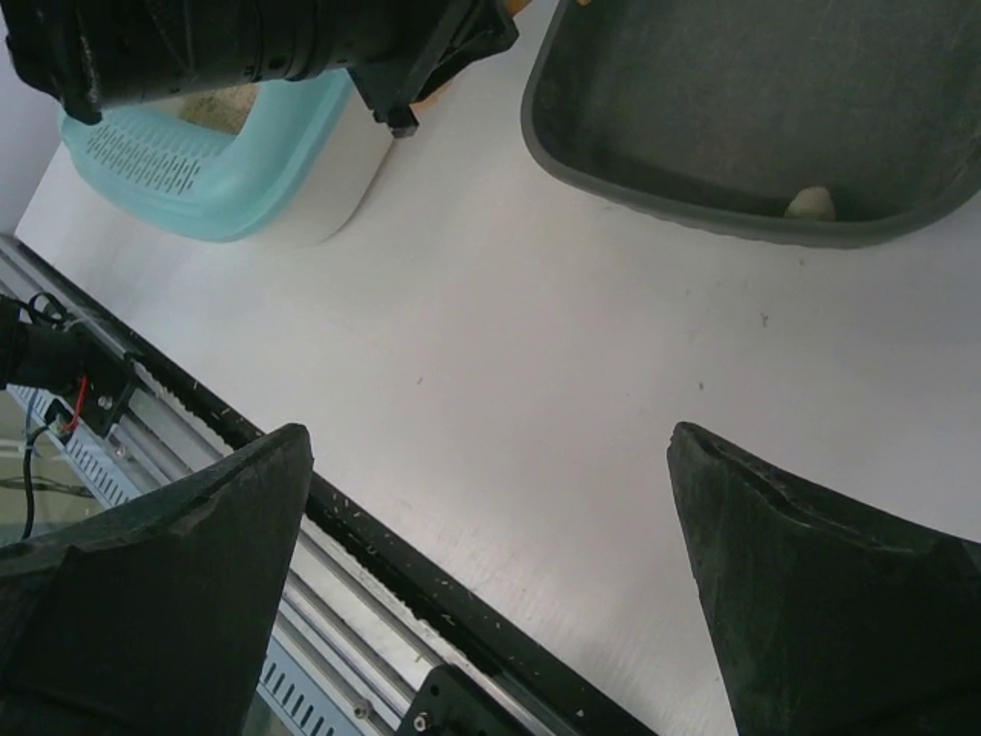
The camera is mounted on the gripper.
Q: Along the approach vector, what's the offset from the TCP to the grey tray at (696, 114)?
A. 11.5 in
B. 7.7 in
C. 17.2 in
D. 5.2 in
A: A.
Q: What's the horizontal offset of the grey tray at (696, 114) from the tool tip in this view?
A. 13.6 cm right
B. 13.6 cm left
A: A.
